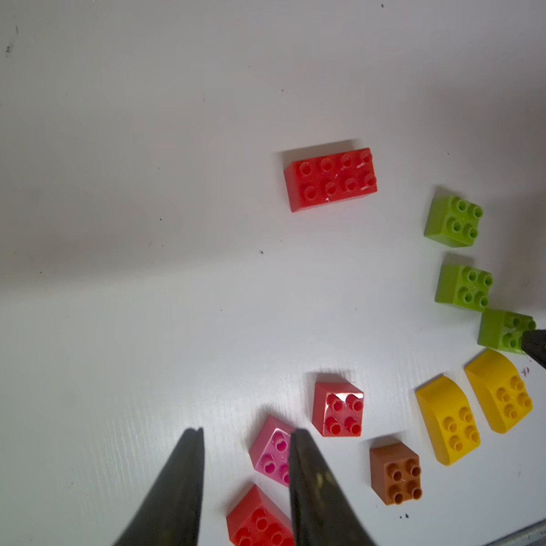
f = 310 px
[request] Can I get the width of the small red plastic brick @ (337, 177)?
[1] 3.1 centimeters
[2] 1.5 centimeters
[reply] 1
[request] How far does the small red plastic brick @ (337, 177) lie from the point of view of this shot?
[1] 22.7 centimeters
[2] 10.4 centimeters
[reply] 1
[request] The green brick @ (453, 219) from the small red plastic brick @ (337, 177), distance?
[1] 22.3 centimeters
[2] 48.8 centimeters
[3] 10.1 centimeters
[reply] 3
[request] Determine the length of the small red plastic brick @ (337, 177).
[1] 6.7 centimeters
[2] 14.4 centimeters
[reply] 1
